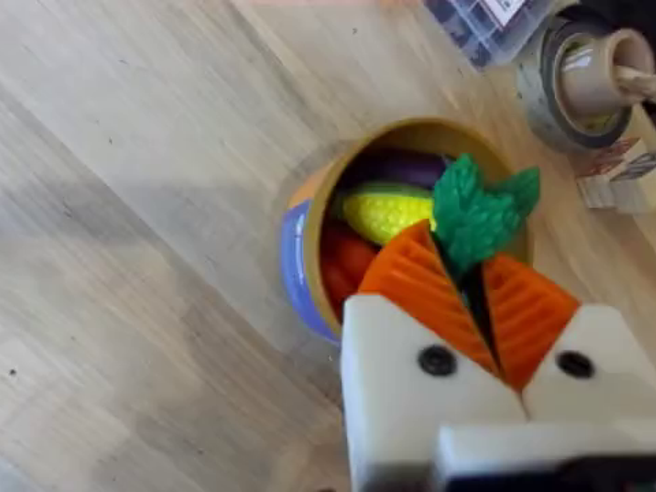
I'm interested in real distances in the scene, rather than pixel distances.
As the crow flies, the point at (67, 358) to the point at (357, 134) is 241 millimeters.
As the crow flies, the point at (171, 313) to the point at (398, 79) is 245 millimeters.
As the crow flies, the point at (596, 204) to the point at (163, 463) is 415 millimeters.
Of the point at (357, 134) and the point at (67, 358), the one farther from the camera is the point at (357, 134).
Between the point at (398, 79) and the point at (8, 274), the one that comes first in depth is the point at (8, 274).
